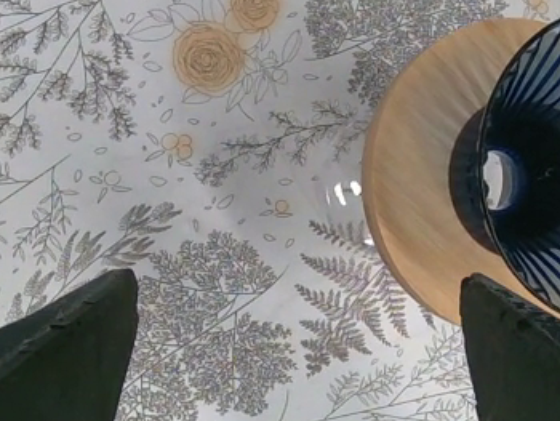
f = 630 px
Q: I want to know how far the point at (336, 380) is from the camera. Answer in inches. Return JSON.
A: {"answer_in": 14.4}
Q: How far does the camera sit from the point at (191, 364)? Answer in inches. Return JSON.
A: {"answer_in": 13.7}
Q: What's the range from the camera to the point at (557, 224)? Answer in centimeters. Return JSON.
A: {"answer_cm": 23.5}
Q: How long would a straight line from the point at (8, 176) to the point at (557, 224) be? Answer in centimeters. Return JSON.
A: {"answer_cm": 26.7}
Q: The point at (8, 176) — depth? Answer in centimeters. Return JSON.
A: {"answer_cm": 33.0}
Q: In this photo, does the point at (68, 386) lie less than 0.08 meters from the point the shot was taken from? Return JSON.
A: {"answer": false}
